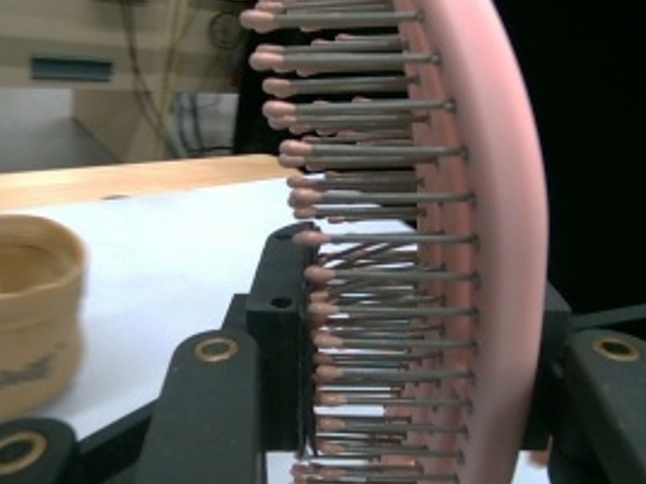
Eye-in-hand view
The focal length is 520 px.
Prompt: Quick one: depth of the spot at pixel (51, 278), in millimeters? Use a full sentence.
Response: The range from the camera to the spot at pixel (51, 278) is 274 millimeters.

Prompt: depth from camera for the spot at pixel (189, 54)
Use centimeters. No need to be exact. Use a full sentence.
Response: From the viewpoint of this photo, the spot at pixel (189, 54) is 160 centimeters away.

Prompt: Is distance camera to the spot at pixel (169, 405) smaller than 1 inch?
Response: No.

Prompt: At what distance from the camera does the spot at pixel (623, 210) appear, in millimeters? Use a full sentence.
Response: The range from the camera to the spot at pixel (623, 210) is 994 millimeters.

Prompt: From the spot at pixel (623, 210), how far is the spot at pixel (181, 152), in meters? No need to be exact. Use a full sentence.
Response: The spot at pixel (623, 210) and the spot at pixel (181, 152) sit about 1.37 meters from each other.

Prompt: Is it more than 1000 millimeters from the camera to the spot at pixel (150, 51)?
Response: Yes.

